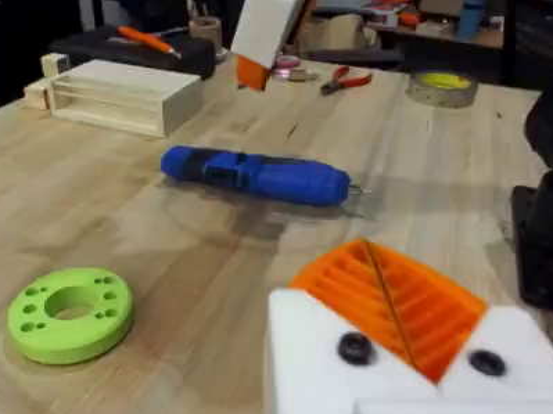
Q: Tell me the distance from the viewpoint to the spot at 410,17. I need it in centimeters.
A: Looks like 205.5 cm.
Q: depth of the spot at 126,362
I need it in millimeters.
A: I'd estimate 347 mm.
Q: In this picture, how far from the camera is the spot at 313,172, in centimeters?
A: The camera is 51.3 cm from the spot at 313,172.
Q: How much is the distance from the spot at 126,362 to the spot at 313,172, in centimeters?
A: I get 26.2 cm.
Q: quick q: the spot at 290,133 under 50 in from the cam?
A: Yes
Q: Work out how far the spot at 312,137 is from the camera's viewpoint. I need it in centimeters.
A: 68.7 cm, roughly.
